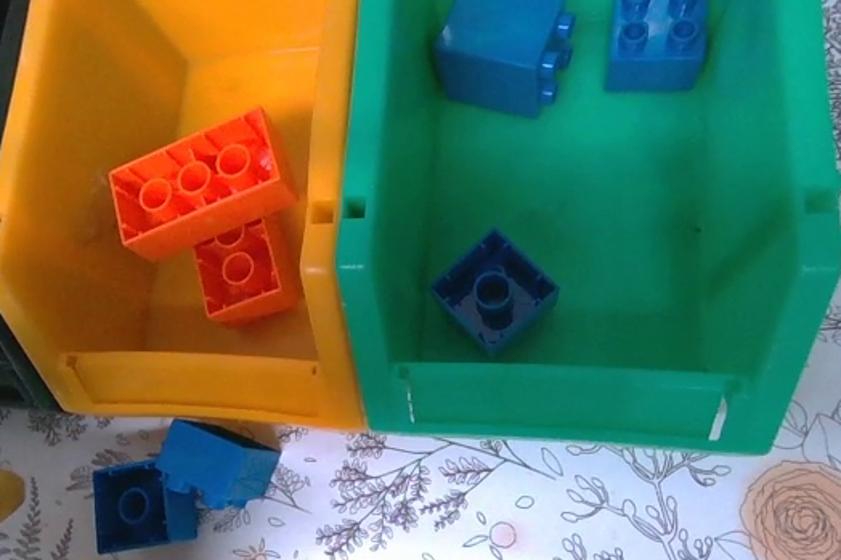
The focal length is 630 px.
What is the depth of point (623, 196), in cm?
23.0
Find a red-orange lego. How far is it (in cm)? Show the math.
Location: (246, 267)
Opposite edges: (203, 287), (289, 258)
Span in pixels = √((289 − 203)² + (287 − 258)²) = 91 px
Physical span ≈ 3.5 cm
Distance from the camera = focal length × physical span ÷ span in pixels = 630 × 3.5 ÷ 91 = 24.2 cm
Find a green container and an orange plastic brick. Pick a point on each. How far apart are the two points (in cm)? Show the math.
Green container: at (678, 211), depth ≈ 22.4 cm
Orange plastic brick: at (220, 178), depth ≈ 22.6 cm
Difference across the image ≈ 16.5 cm
Depth difference = 22.6 − 22.4 = 0.2 cm
Total distance = √(difference across the image² + depth difference²) = √(16.5² + 0.2²) = 16.5 cm
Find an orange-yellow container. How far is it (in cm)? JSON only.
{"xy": [135, 64], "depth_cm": 25.4}
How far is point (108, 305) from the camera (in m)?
0.244
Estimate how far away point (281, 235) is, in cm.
24.8
